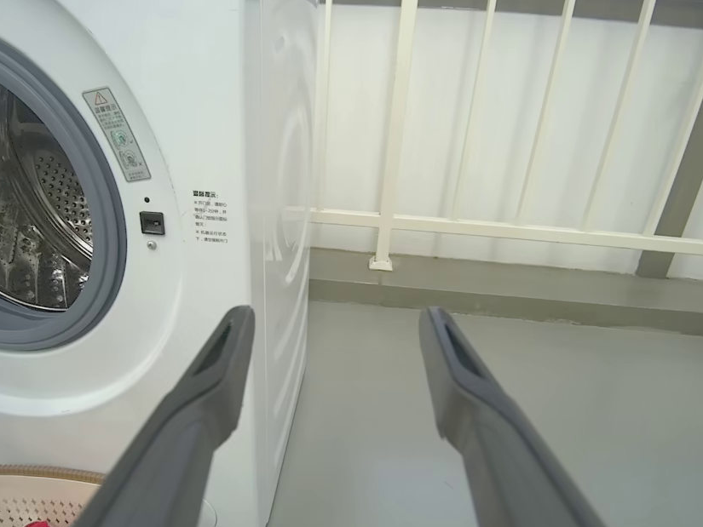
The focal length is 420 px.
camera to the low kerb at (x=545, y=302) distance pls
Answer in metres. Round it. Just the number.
1.16

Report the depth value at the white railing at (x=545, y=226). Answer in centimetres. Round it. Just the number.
126

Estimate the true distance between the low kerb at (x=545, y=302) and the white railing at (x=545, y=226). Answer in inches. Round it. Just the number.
10

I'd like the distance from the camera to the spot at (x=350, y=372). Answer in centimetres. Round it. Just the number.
90

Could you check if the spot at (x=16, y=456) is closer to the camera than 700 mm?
yes

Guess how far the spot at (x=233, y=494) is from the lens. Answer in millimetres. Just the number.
479

